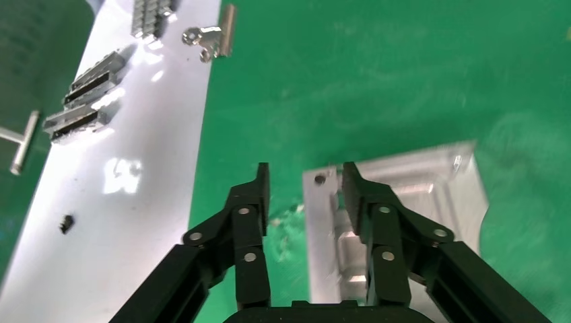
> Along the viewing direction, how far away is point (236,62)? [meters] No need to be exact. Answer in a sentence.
The depth of point (236,62) is 0.31 meters.
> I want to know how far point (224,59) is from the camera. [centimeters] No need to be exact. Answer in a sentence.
The camera sees point (224,59) at a depth of 32 centimeters.
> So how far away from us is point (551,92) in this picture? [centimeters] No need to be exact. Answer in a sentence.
Looking through the camera, point (551,92) is about 19 centimeters away.
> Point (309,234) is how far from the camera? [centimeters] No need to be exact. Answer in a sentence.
Point (309,234) lies at roughly 21 centimeters from the camera.
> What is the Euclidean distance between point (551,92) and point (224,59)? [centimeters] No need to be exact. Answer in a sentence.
The vector from point (551,92) to point (224,59) has a length of 28 centimeters.
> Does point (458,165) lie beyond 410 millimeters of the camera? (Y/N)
N.
